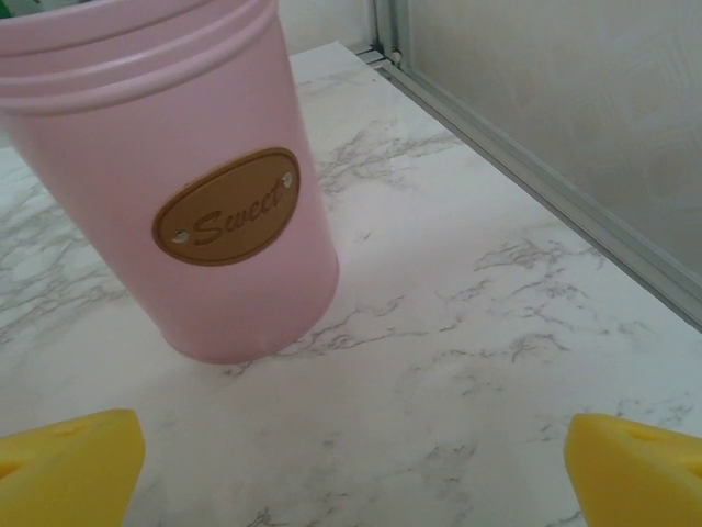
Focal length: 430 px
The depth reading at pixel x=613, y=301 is 8.1 inches.
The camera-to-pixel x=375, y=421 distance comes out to 7.2 inches.
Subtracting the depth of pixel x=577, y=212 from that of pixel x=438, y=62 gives 6.9 inches.
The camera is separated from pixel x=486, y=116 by 15.4 inches.
